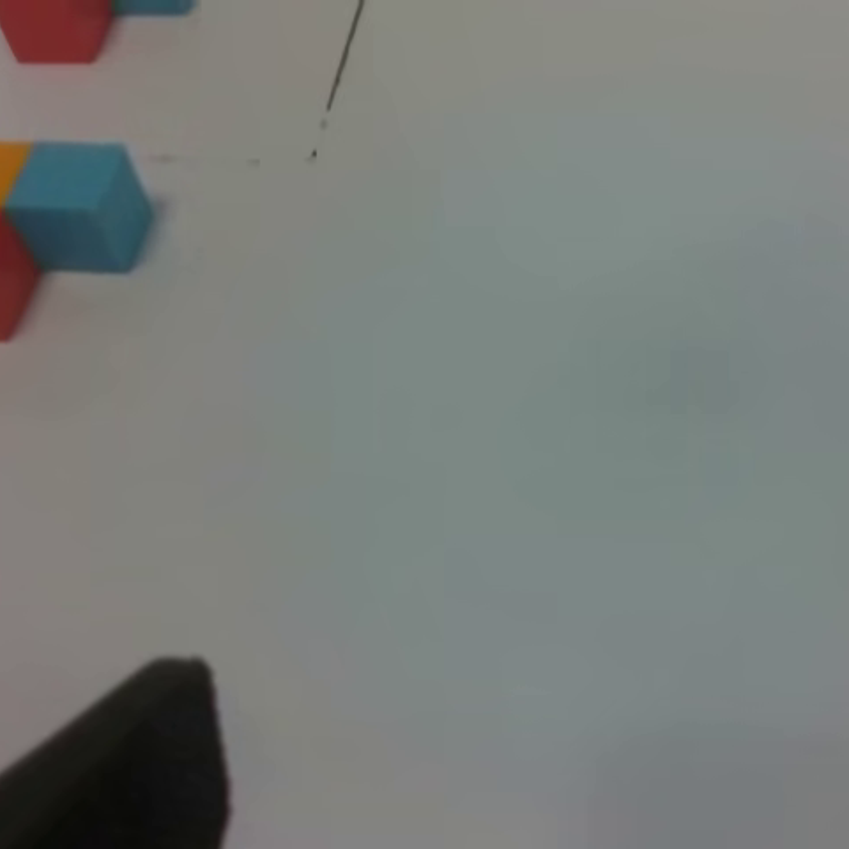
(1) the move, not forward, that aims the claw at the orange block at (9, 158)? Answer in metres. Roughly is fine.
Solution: left 0.22 m; up 0.00 m
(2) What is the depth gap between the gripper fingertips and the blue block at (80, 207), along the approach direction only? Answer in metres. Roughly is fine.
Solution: approximately 0.34 m
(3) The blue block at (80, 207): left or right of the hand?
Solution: left
